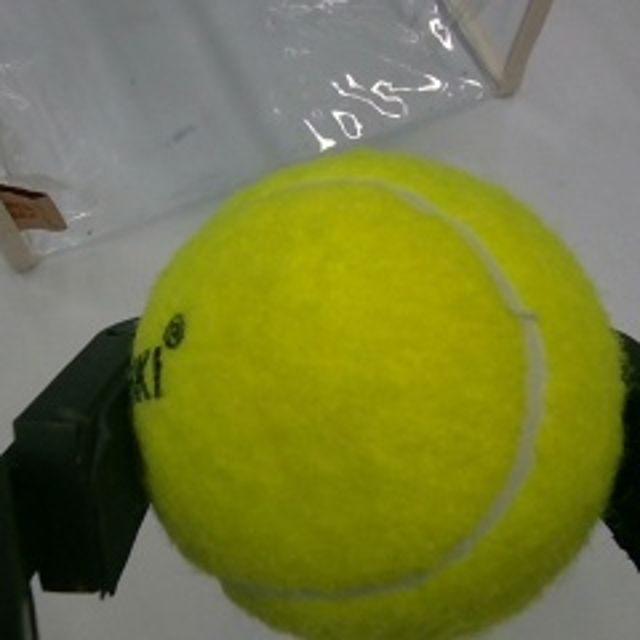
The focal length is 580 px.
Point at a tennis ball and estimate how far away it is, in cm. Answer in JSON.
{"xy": [377, 380], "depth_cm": 5.9}
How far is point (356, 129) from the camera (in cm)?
27.7
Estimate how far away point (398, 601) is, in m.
0.062
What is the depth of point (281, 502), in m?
0.062
